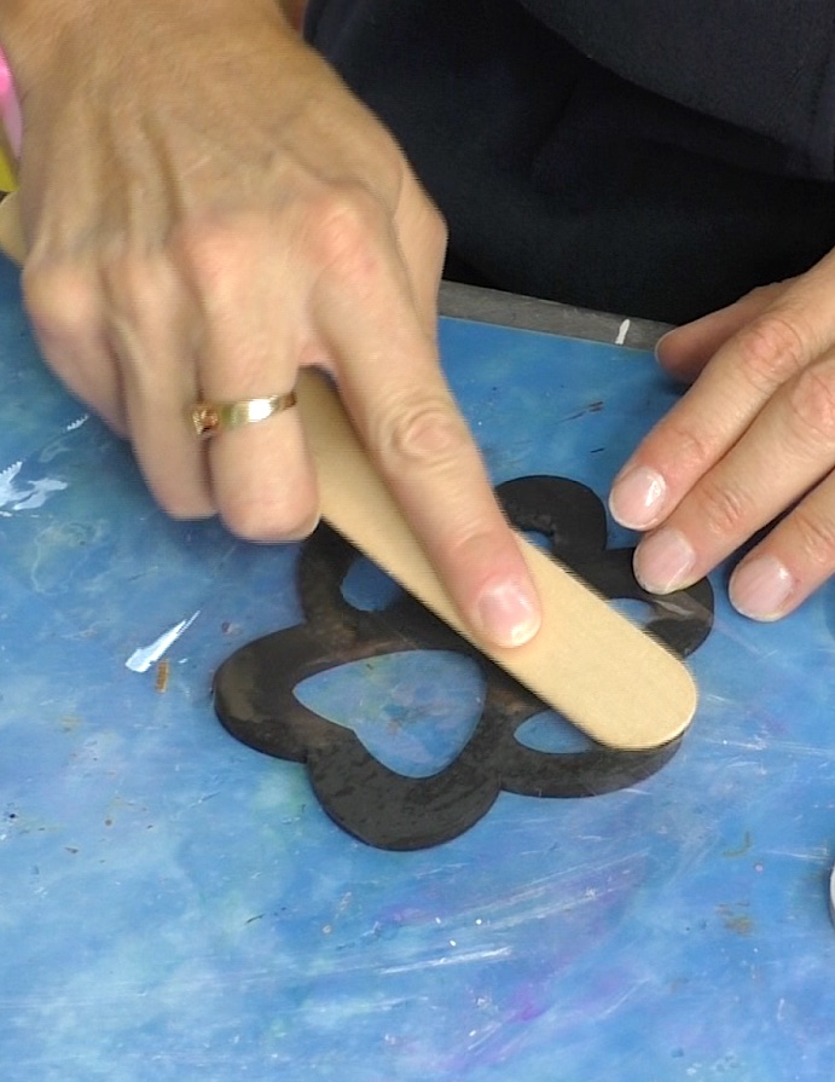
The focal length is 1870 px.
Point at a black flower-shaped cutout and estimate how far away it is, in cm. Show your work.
Pixel: (413, 625)
Opposite edges: (243, 741), (711, 600)
Apparent size = √((711 − 243)² + (741 − 600)²) = 489 px
Actual size ≈ 9.5 cm
Depth = focal length × actual size ÷ apparent size = 1870 × 9.5 ÷ 489 = 36.3 cm
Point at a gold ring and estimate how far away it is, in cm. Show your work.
Pixel: (236, 412)
Opposite edges: (191, 422), (295, 399)
Apparent size = √((295 − 191)² + (422 − 399)²) = 107 px
Actual size ≈ 2.0 cm
Depth = focal length × actual size ÷ apparent size = 1870 × 2.0 ÷ 107 = 35.0 cm
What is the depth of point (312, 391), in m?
0.388
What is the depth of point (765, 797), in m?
0.355
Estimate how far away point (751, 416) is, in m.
0.386
